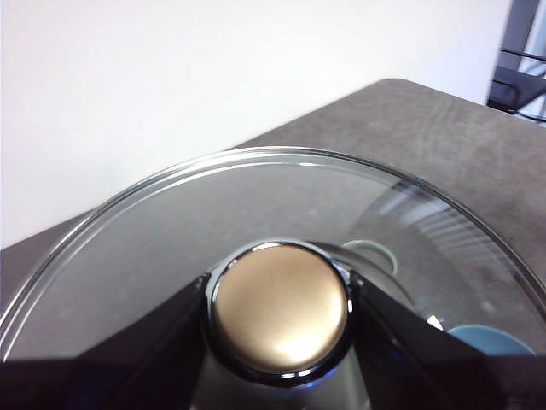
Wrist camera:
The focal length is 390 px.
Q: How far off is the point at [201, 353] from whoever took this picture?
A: approximately 112 mm
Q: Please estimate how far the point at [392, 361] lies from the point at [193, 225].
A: approximately 139 mm
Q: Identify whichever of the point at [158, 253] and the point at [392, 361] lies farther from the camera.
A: the point at [158, 253]
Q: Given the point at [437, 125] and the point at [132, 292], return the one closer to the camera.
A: the point at [132, 292]
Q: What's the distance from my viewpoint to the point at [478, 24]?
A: approximately 1176 mm
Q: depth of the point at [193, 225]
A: approximately 206 mm
